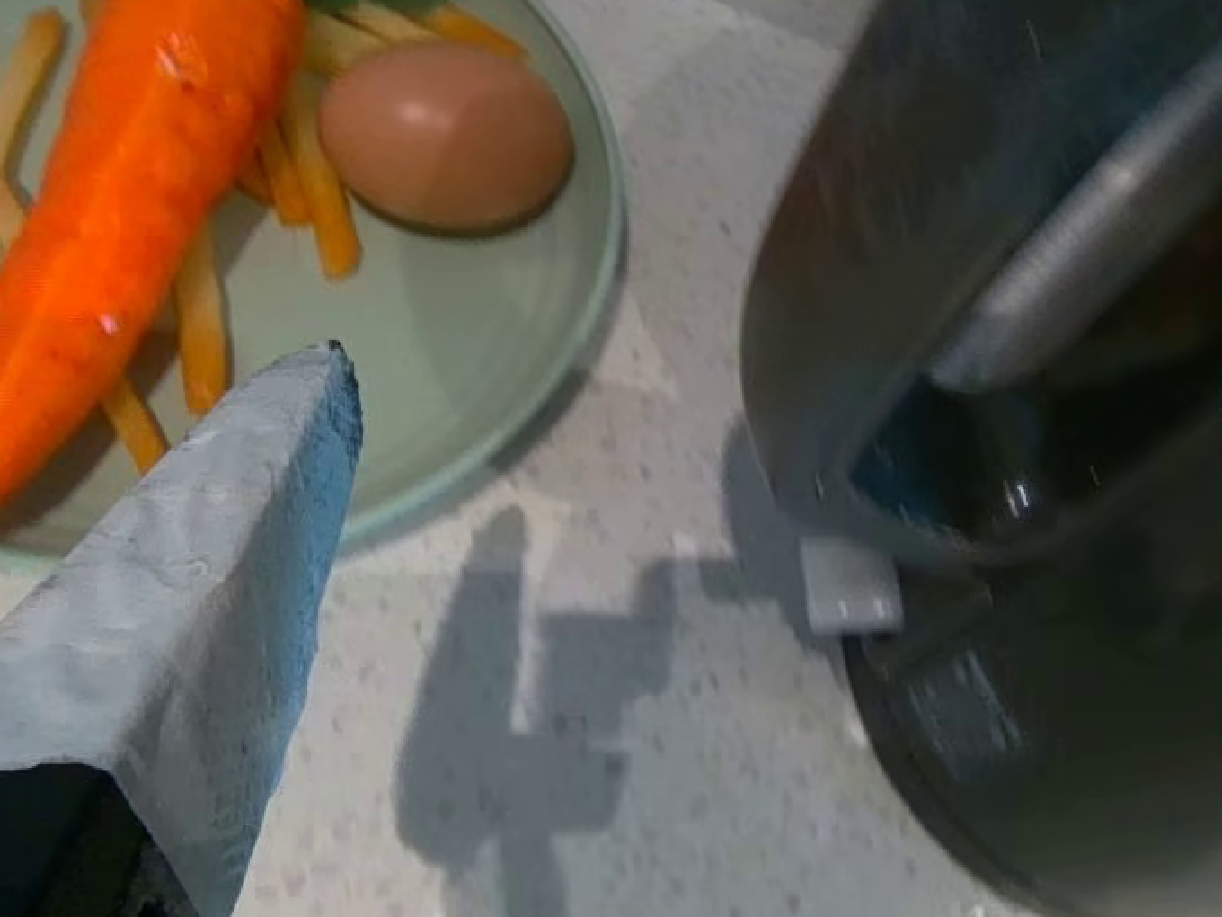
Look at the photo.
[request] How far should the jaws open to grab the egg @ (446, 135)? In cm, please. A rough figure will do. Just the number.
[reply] 6
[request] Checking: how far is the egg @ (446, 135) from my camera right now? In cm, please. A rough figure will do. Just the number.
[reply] 27
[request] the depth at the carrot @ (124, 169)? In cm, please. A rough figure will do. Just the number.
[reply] 24
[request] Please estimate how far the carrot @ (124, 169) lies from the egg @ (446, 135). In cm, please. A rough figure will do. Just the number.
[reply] 7
